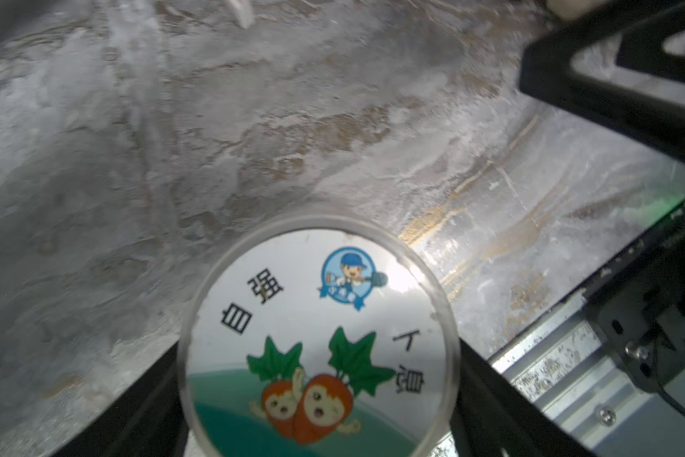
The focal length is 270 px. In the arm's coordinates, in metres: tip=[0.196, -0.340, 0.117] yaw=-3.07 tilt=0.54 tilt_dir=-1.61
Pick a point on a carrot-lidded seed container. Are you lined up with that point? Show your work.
Carrot-lidded seed container: pixel (319, 351)
Going straight down, the gripper lands at: (320, 354)
Error right in the image ≈ -0.002 m
Error up in the image ≈ 0.011 m
Image right, in the arm's axes = (cos(yaw), sin(yaw)) = (cos(-3.07), sin(-3.07)) = (-0.997, -0.072)
Image up, in the arm's axes = (-sin(yaw), cos(yaw)) = (0.072, -0.997)
Move = error right × image right + error up × image up = -0.002 × (-0.997, -0.072) + 0.011 × (0.072, -0.997) = (0.003, -0.011) m
Target = tip + move = (0.196, -0.340) + (0.003, -0.011) = (0.199, -0.351) m
Length of the move = √(0.003² + (-0.011)²) = 0.011 m
Lined up (within 0.02 m)? 0.011 < 0.02, so yes
